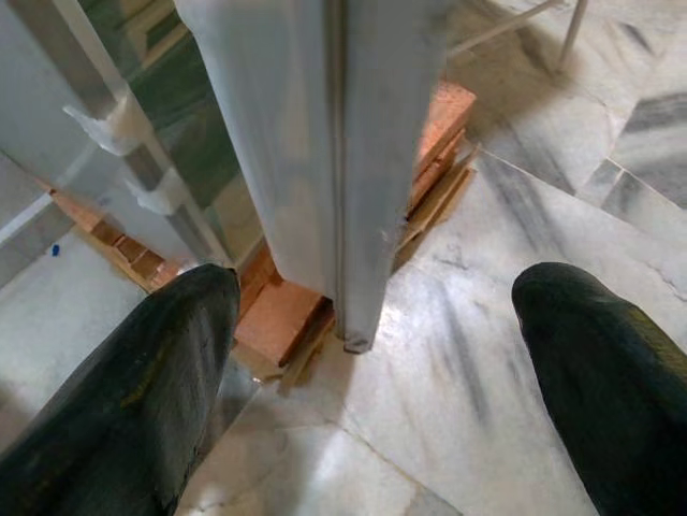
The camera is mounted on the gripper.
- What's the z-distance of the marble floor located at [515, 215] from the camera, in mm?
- The marble floor located at [515, 215] sits about 871 millimeters away.
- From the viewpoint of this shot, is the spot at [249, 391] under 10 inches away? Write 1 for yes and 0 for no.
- 0
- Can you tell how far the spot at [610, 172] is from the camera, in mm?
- 920 millimeters or so.
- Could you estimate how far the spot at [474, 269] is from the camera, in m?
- 0.821 meters or so.
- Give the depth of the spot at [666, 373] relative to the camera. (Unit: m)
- The camera is 0.060 meters from the spot at [666, 373].
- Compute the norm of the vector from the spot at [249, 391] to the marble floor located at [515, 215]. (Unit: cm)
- Close to 60.6 centimeters.
